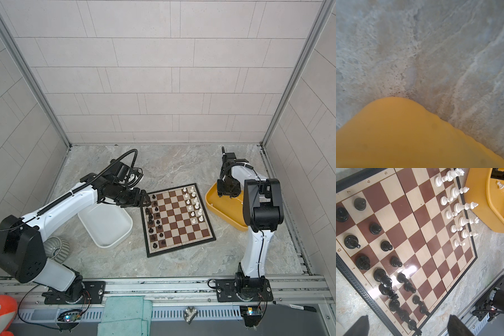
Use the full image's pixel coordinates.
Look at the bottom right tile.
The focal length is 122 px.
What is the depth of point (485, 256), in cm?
40.7
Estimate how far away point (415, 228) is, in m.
0.23
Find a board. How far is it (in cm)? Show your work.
Position in the image: (410, 220)
Opposite edges: (345, 276), (459, 181)
Span in the image = √((459 − 345)² + (276 − 181)²) = 148 px
Physical span ≈ 28.7 cm
Distance from the camera = focal length × physical span / span in the image = 122 × 28.7 / 148 = 23.7 cm
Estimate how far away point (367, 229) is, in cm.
18.3
